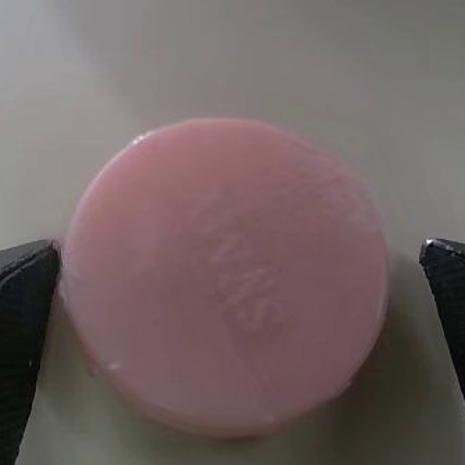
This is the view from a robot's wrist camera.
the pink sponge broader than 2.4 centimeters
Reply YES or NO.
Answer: YES.
